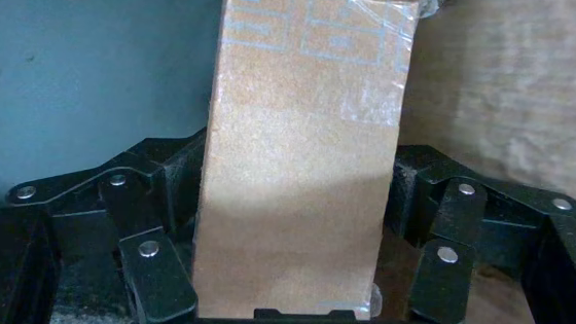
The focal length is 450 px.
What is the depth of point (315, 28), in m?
0.117
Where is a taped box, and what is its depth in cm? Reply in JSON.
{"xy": [345, 34], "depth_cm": 11.7}
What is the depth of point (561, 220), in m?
0.097
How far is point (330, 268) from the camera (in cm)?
12.2
